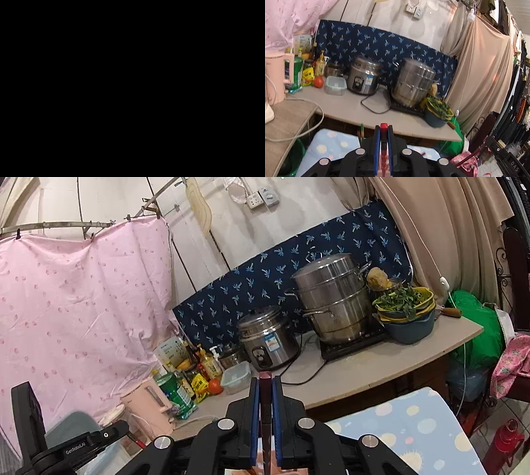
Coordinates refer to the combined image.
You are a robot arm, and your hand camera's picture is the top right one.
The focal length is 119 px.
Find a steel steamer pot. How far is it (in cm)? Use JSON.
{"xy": [413, 84], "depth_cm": 76.8}
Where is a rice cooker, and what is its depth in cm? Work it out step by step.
Location: (362, 77)
Opposite edges: (359, 94), (368, 58)
Size in pixels = √((368 - 359)² + (94 - 58)²) = 37 px
Real size ≈ 26.3 cm
Depth = focal length · real size / size in pixels = 119 · 26.3 / 37 = 84.6 cm
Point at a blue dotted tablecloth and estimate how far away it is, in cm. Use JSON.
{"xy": [337, 144], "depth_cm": 47.6}
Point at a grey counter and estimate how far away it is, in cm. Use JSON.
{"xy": [353, 103], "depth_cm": 74.3}
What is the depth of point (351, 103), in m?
0.74
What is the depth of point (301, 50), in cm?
63.8
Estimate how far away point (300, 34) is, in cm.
67.9
